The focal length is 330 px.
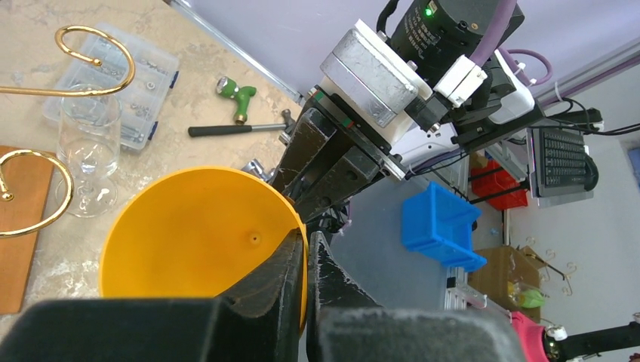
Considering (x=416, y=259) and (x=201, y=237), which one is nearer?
(x=201, y=237)

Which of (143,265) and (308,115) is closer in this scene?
(143,265)

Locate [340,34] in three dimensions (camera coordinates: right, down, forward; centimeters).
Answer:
(3.3, -33.3, 71.8)

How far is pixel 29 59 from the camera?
1.637 ft

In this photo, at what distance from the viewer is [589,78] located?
0.608 meters

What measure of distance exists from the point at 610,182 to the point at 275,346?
3120 mm

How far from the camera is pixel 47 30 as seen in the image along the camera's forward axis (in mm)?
530

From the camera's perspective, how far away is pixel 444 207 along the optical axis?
88.1cm

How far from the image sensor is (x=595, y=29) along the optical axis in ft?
1.871

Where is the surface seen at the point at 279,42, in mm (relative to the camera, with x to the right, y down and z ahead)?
(-109, -340, 777)

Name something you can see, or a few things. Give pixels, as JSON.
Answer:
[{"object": "clear glass", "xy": [86, 151]}, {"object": "glass bowl", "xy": [196, 234]}]

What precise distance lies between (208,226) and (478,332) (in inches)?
6.02

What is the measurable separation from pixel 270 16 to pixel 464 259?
0.752m

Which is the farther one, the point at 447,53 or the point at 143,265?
the point at 447,53

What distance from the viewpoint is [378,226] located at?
80.8 centimetres

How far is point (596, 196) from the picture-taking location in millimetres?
2377

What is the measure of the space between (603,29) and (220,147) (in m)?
0.729

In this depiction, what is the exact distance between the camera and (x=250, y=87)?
0.706m
